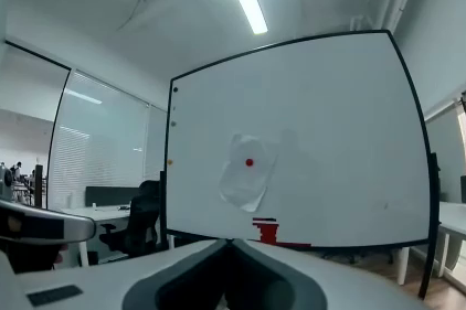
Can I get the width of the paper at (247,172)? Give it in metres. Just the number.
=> 0.198
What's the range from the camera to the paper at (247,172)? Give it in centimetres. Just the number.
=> 67.5
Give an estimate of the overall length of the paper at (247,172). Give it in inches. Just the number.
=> 11.9
